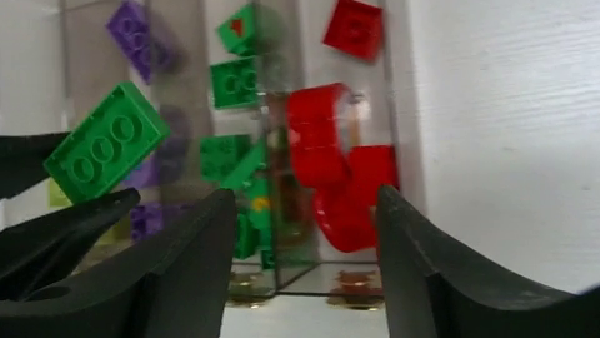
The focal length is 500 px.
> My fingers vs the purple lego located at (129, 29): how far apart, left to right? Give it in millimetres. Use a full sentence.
The lateral offset of the purple lego located at (129, 29) from the gripper fingertips is 142 millimetres left.
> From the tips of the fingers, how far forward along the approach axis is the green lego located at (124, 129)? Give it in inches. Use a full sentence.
Projected onto the approach axis, the distance from the fingertips to the green lego located at (124, 129) comes to 3 inches.
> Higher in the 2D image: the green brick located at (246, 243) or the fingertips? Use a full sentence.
In the 2D image, the fingertips appear higher than the green brick located at (246, 243).
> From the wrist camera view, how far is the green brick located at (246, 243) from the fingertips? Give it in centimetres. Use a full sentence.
Measured at the fingertips, my distance to the green brick located at (246, 243) is 20 centimetres.
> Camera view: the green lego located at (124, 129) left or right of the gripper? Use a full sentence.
To bring the tool in line with the green lego located at (124, 129), nudge it left.
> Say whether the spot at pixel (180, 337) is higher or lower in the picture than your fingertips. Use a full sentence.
The spot at pixel (180, 337) is lower in the picture.
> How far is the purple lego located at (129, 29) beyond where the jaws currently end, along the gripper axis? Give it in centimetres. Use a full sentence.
Counting only the direction the gripper points, the purple lego located at (129, 29) is ahead of the jaw tips by 22 centimetres.
